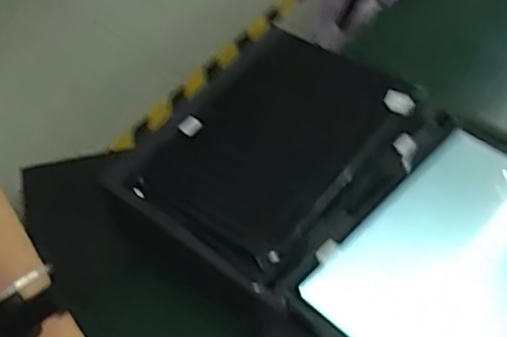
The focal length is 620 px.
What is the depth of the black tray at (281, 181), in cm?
63.7
